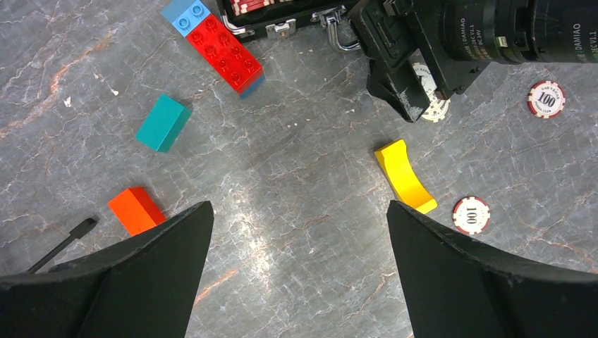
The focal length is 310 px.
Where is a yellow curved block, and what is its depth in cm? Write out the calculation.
Location: (391, 155)
Edges: (392, 186), (414, 175)
Size in the image = √((414 - 392)² + (186 - 175)²) = 25 px
Actual size ≈ 2.6 cm
Depth = focal length × actual size / size in the image = 310 × 2.6 / 25 = 32.2 cm
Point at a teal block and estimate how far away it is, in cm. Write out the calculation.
Location: (168, 115)
Edges: (149, 147), (177, 102)
Size in the image = √((177 - 149)² + (147 - 102)²) = 53 px
Actual size ≈ 5.0 cm
Depth = focal length × actual size / size in the image = 310 × 5.0 / 53 = 29.2 cm
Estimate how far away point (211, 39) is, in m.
0.263
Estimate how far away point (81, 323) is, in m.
0.061
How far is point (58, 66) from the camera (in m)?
0.303
